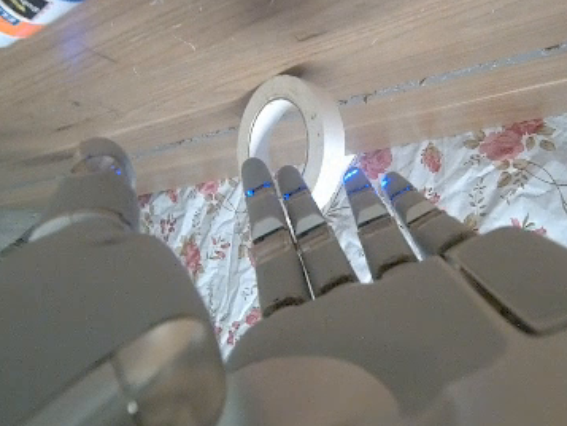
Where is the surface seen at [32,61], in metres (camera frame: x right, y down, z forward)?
(-0.166, -0.095, 0.261)

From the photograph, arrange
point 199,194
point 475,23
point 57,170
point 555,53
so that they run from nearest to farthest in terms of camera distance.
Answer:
point 475,23
point 555,53
point 57,170
point 199,194

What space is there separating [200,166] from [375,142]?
298mm

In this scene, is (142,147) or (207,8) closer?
(207,8)

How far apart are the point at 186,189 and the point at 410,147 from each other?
0.497 m

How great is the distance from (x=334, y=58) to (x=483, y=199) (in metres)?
0.367

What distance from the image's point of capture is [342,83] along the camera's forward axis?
12.64 inches

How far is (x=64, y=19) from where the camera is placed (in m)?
0.217

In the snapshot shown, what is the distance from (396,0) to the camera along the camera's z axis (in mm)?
205

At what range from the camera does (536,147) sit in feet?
1.573

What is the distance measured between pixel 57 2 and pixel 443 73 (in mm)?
292

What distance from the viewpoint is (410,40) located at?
251 mm

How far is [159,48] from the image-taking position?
250 mm

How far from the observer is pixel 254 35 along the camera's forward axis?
238 mm

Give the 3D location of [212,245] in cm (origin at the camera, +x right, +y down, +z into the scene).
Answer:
(-14.6, 6.2, 79.4)

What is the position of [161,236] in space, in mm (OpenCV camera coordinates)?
(-274, 46, 870)

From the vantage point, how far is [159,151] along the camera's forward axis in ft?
1.686

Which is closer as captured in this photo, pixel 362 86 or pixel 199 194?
pixel 362 86

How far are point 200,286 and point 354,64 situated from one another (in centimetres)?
62.5

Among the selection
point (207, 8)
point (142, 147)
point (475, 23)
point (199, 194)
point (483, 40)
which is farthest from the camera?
point (199, 194)

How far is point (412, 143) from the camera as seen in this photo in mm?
578

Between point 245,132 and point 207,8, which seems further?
point 245,132

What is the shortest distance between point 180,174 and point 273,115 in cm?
38.9
